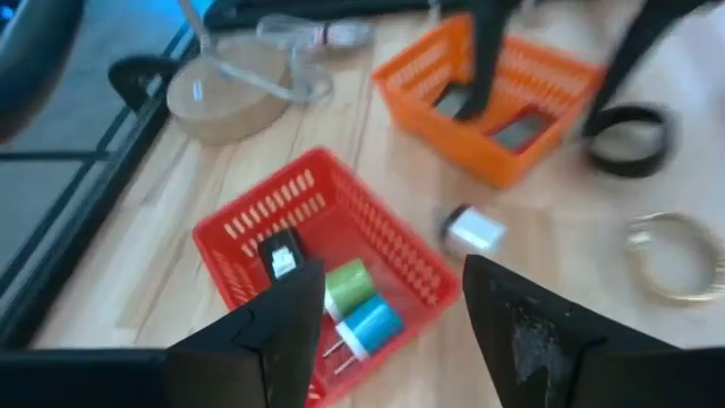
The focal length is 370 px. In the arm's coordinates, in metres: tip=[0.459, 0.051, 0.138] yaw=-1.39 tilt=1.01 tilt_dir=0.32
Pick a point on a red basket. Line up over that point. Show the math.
Red basket: at (329, 227)
Where the gripper would land: (432, 381)
Gap right in the picture ≈ -0.071 m
Gap up in the picture ≈ 0.118 m
Picture right, in the arm's axes = (cos(yaw), sin(yaw)) = (cos(-1.39), sin(-1.39)) = (0.180, -0.984)
Picture up, in the arm's axes = (-sin(yaw), cos(yaw)) = (0.984, 0.180)
Move = gap right · picture right + gap up · picture up = -0.071 · (0.180, -0.984) + 0.118 · (0.984, 0.180) = (0.103, 0.091) m
Target = tip + move = (0.459, 0.051) + (0.103, 0.091) = (0.562, 0.142) m
Distance to move = √(0.103² + 0.091²) = 0.137 m
Lined up before moving (within 0.02 m)? 0.137 ≥ 0.02, so no
